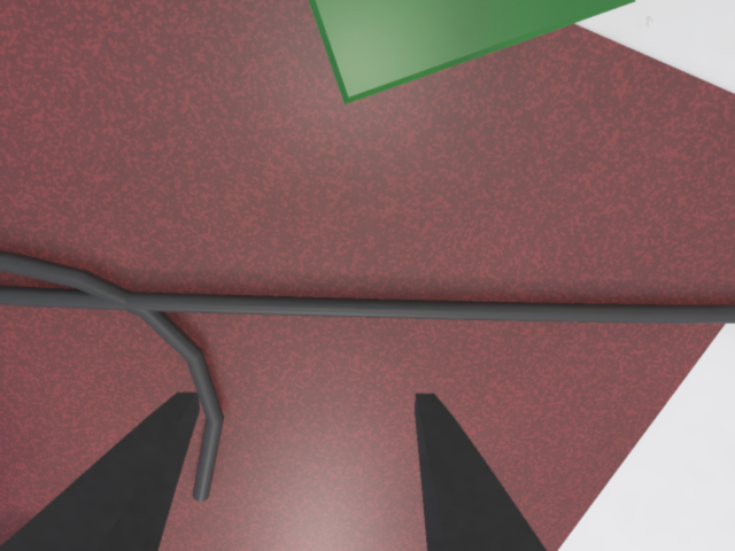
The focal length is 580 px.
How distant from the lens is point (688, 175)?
17.7cm

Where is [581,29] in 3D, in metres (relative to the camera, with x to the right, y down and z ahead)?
(0.058, -0.067, 0.159)

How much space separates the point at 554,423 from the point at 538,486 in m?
0.032

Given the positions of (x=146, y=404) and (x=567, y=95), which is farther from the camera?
(x=146, y=404)

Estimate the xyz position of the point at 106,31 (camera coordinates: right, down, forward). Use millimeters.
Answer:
(-70, -66, 157)

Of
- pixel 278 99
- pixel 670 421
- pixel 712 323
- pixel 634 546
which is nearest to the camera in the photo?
pixel 278 99

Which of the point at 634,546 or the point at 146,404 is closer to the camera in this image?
the point at 146,404

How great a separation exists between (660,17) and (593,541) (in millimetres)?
204

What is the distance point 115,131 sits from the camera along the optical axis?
16.9cm

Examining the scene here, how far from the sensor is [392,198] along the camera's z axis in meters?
0.179

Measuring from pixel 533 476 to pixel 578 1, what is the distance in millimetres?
182

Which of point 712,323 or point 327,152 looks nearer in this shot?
point 327,152

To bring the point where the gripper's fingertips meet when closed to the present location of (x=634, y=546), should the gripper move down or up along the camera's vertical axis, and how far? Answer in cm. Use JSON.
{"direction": "down", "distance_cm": 9.2}

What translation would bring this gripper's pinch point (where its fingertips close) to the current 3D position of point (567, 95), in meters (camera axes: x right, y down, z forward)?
(0.069, -0.075, 0.055)

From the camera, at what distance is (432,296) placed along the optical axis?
0.637ft

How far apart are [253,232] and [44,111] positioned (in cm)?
6.7

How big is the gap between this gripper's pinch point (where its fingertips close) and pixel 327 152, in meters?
0.085

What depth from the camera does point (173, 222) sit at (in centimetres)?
18.1

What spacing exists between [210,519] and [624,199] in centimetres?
19.7

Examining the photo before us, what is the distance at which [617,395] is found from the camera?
213 mm

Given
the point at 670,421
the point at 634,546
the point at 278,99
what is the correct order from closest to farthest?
the point at 278,99 < the point at 670,421 < the point at 634,546

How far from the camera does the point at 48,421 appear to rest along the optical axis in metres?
0.214

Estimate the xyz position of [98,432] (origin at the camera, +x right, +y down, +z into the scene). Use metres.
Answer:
(-0.100, 0.058, 0.216)

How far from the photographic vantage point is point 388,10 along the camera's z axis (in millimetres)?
105

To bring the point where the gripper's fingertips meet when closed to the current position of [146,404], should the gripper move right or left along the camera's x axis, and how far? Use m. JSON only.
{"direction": "left", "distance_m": 0.068}

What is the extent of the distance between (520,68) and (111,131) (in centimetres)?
11.8

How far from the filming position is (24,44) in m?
0.158
